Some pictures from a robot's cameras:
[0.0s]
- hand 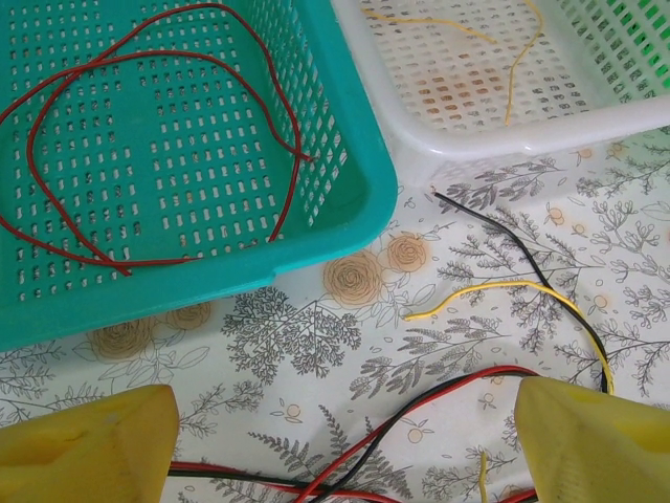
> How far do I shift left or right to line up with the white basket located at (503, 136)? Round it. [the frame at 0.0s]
right: 8 cm
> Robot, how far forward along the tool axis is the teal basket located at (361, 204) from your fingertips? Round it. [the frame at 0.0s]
10 cm
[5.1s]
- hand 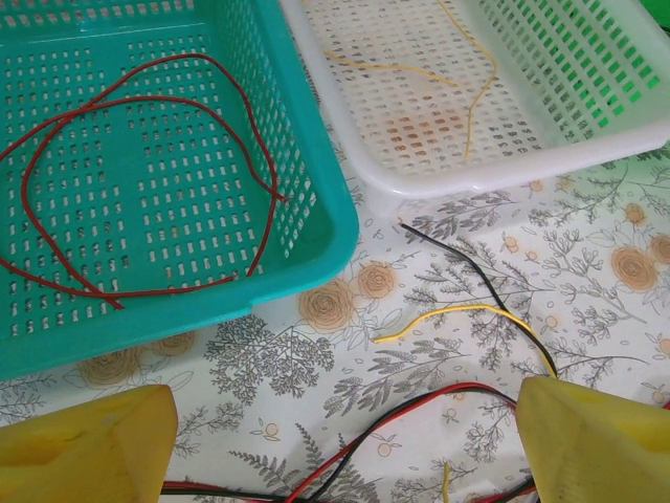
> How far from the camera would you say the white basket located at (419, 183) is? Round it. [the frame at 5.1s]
22 cm
